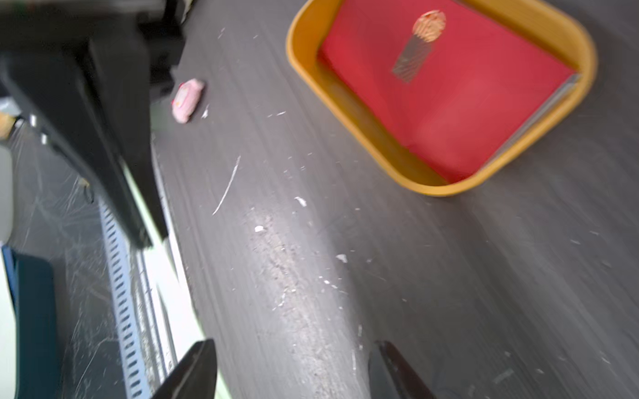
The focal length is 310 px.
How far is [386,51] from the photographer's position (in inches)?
11.50

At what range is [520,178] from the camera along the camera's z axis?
28.0 centimetres

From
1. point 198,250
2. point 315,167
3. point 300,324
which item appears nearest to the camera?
point 300,324

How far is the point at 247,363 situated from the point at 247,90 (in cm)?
32.5

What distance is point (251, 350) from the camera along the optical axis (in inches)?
13.62

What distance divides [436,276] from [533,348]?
0.267 ft

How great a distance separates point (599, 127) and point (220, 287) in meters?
0.40

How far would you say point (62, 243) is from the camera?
518 mm

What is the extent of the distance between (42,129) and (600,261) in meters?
0.35

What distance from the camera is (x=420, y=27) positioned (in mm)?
267

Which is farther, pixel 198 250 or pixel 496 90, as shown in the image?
pixel 198 250

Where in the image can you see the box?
[302,61]

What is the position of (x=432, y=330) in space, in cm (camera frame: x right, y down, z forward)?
(9.8, 10.6, 28.4)

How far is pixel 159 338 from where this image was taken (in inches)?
15.60

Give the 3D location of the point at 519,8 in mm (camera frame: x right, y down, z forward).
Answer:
(156, -140, 242)

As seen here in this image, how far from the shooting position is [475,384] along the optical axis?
26.5 cm

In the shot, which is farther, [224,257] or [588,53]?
[224,257]

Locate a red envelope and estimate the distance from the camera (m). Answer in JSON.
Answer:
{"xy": [444, 93], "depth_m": 0.262}

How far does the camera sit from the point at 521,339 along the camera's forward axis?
25.9 cm
